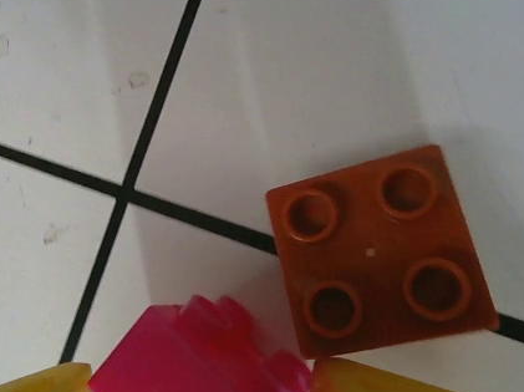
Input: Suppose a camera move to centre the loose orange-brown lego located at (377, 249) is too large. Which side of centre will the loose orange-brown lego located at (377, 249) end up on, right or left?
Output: left
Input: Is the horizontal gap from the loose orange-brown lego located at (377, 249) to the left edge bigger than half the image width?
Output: yes
